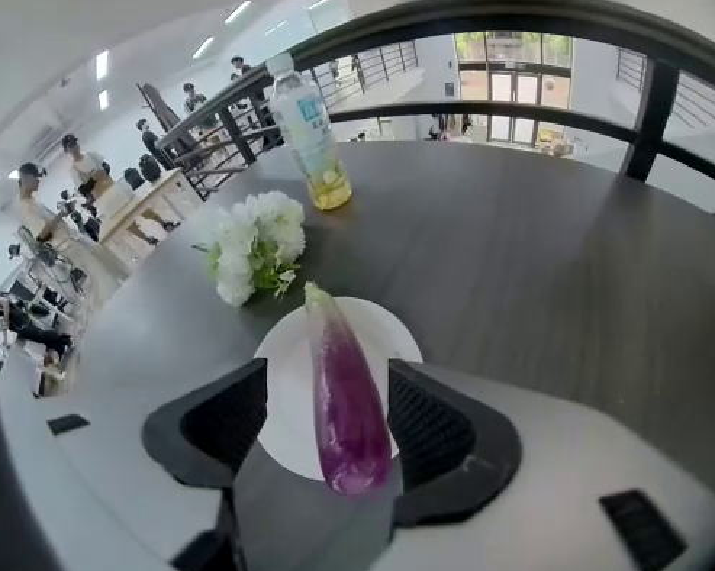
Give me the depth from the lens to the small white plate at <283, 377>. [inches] 7.4 inches.
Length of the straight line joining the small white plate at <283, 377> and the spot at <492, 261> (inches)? 9.0 inches.
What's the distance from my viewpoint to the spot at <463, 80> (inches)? 157.0 inches.
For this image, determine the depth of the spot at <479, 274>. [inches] 8.1 inches.
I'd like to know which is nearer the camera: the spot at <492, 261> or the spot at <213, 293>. The spot at <492, 261>.
